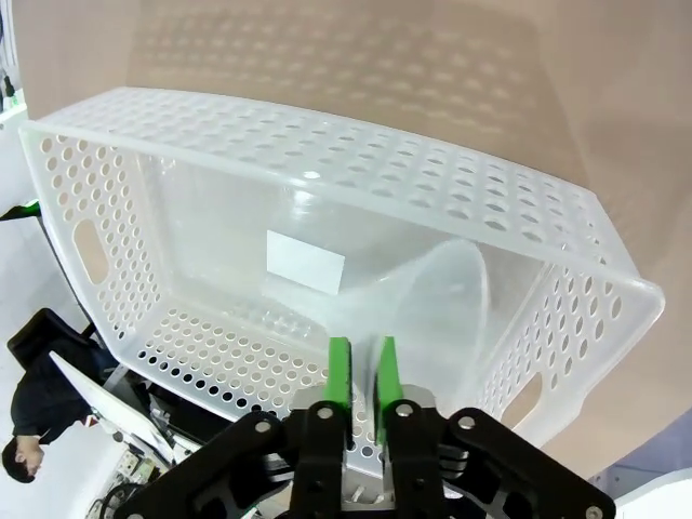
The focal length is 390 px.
For the spot at (395, 413) and the spot at (167, 84), whose distance to the camera is larger? Answer: the spot at (167, 84)
Between the spot at (601, 275) and the spot at (221, 314), how much farther out is the latter, in inches? Answer: 8.6 inches
Report the depth value at the spot at (603, 130). [inches] Answer: 5.2 inches
Can you tell me which is farther away, the spot at (462, 200) or the spot at (583, 468)? Answer: the spot at (583, 468)
How far does the spot at (462, 200) sit from the spot at (395, 413), in inches? Answer: 2.7 inches
